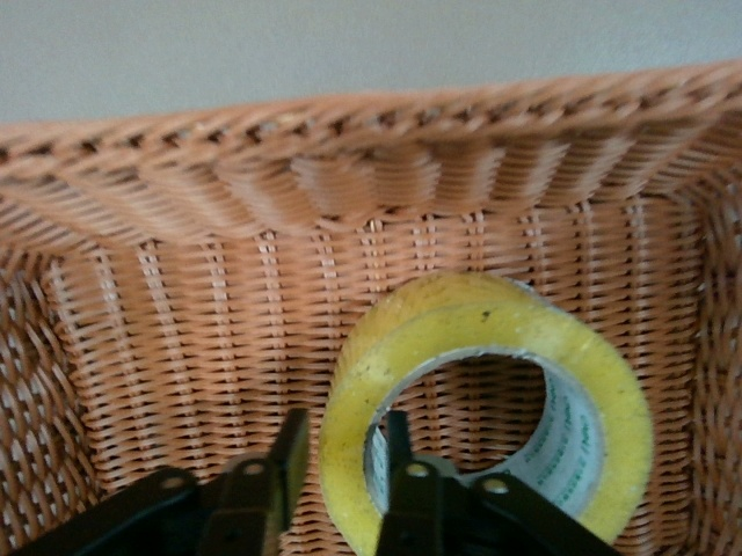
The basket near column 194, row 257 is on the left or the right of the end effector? Left
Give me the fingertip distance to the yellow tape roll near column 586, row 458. 8.6 centimetres
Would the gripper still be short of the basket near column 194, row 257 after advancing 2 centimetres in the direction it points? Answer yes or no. Yes
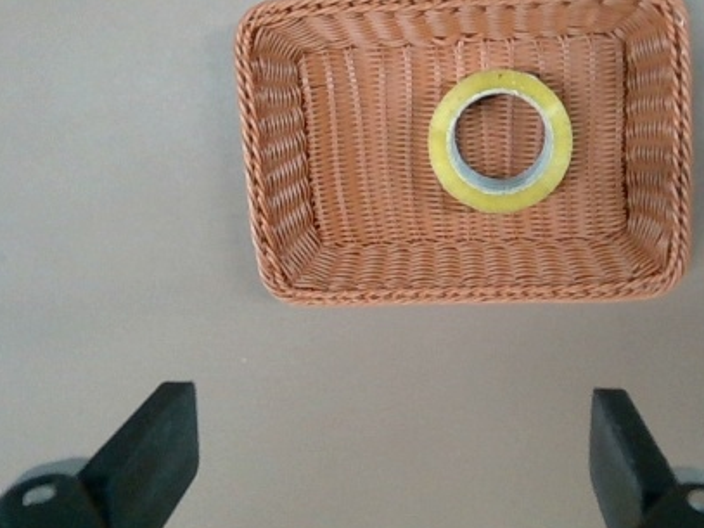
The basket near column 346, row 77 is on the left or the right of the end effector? Left
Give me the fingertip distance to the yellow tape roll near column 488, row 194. 38.0 centimetres
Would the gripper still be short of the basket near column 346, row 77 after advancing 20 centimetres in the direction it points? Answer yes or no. Yes
